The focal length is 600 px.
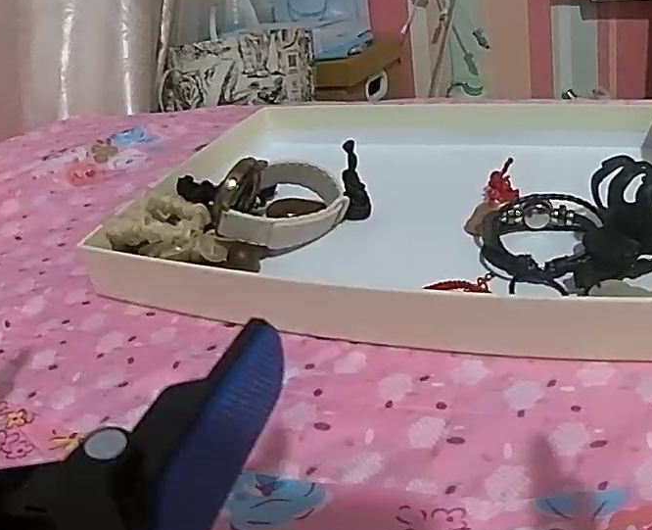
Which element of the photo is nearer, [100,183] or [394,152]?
[394,152]

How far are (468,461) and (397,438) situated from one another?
2.9 cm

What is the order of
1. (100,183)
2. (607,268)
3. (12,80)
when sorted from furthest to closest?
(12,80)
(100,183)
(607,268)

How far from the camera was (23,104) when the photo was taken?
2.343ft

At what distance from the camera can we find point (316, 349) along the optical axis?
0.28m

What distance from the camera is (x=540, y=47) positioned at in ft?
3.49

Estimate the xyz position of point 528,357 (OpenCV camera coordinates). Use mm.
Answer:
(84, 41, 246)

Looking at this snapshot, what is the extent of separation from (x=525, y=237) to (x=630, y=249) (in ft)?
0.22

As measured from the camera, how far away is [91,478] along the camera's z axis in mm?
76

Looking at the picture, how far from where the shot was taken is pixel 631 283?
263 mm

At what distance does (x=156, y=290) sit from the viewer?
12.66 inches

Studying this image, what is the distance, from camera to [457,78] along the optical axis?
116.0cm

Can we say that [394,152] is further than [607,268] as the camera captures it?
Yes

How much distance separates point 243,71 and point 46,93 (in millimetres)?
300

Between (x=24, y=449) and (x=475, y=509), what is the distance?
195 millimetres

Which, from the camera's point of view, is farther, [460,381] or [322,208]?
[322,208]

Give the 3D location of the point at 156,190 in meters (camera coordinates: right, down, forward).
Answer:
(-0.114, -0.044, 0.389)

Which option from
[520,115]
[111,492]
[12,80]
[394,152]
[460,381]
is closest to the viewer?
[111,492]

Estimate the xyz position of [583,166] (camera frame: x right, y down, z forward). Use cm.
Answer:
(17.8, -6.7, 38.7)

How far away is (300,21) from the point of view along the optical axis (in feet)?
3.73

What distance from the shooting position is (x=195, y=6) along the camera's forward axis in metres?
0.97

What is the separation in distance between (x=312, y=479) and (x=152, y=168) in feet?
1.23

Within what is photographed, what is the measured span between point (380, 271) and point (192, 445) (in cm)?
24.5
